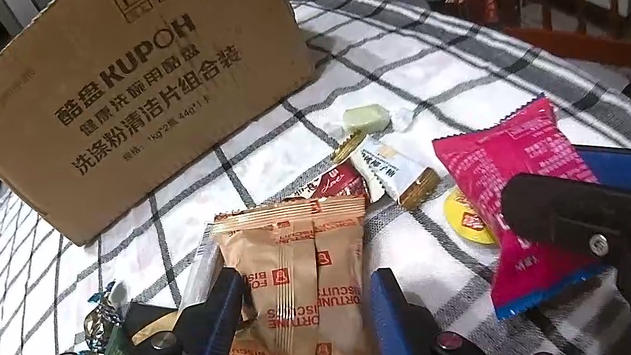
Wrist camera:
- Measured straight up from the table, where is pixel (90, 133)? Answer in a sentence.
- Its height is 7.0cm.
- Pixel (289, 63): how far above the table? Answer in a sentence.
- It's 2.6cm up.
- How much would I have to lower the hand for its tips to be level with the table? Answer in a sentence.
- The tips are 2.0cm up.
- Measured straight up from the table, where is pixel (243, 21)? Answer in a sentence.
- Its height is 7.0cm.
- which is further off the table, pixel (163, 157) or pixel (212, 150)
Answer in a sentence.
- It's pixel (163, 157).
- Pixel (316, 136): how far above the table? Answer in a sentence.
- Its height is 0.0cm.
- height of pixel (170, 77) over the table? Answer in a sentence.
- Its height is 6.6cm.
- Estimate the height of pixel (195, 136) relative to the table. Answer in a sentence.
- Its height is 1.9cm.
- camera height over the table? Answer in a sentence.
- It's 13.5cm up.
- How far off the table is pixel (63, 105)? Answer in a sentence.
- Its height is 9.7cm.
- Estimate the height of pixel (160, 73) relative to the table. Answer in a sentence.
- It's 7.2cm up.
